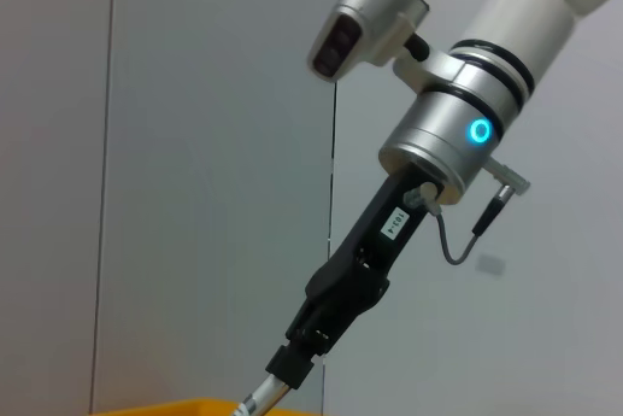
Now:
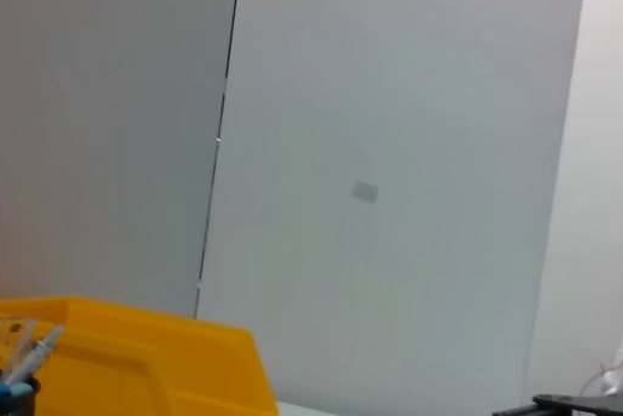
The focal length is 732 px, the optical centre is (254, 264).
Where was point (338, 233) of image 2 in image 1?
[465, 312]
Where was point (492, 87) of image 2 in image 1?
[617, 148]
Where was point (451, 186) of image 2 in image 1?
[585, 254]
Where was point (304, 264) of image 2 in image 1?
[432, 347]
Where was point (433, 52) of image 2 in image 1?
[548, 119]
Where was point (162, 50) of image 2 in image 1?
[271, 149]
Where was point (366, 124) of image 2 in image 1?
[484, 198]
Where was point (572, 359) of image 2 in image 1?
out of view
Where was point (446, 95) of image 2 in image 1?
[568, 161]
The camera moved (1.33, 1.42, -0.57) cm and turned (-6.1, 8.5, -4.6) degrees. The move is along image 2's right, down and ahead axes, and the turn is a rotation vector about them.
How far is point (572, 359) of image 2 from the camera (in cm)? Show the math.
Match in image 1: out of view, so can't triangulate
Depth ≈ 223.3 cm
